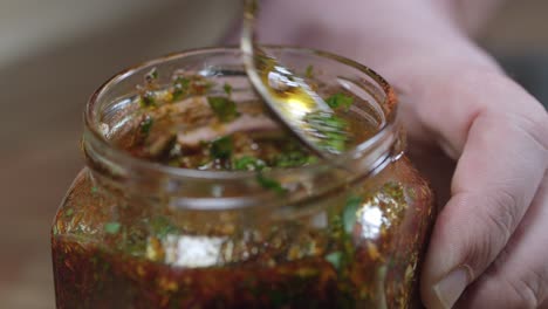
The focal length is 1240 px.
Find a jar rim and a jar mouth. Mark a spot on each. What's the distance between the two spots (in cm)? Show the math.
Jar rim: at (239, 174), depth ≈ 23.6 cm
Jar mouth: at (239, 182), depth ≈ 23.5 cm
Difference in the image plane ≈ 0.1 cm
Depth difference = 23.6 − 23.5 = 0.1 cm
Total distance = √(difference in the image plane² + depth difference²) = √(0.1² + 0.1²) = 0.1 cm
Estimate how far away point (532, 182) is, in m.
0.291
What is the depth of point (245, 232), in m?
0.241
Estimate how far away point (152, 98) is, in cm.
28.7
